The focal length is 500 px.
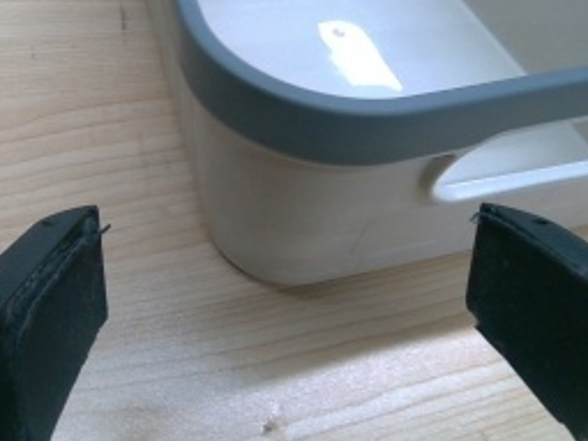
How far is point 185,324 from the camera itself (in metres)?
0.16

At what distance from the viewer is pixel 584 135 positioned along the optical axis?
238 millimetres

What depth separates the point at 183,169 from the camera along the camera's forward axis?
0.19m

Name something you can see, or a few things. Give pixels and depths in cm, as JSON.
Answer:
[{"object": "bin", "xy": [347, 116], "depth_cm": 9.5}]

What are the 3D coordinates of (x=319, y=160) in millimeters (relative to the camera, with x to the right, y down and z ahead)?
(5, -12, 103)

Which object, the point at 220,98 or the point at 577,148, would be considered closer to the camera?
the point at 220,98

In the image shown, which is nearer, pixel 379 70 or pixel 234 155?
pixel 234 155

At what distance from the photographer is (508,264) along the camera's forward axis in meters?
0.09

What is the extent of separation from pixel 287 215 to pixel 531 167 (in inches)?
5.60

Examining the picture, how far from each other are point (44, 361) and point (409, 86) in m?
0.21

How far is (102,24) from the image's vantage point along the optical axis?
0.768 ft

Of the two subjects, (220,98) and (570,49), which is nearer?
(220,98)

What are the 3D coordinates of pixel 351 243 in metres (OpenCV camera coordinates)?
(0.016, 0.007, 0.151)

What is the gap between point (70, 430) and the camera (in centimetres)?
13.5

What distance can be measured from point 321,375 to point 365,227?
0.162 ft

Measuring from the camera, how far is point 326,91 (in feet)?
0.76

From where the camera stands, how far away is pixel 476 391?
164 millimetres

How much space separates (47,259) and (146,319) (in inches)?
3.46
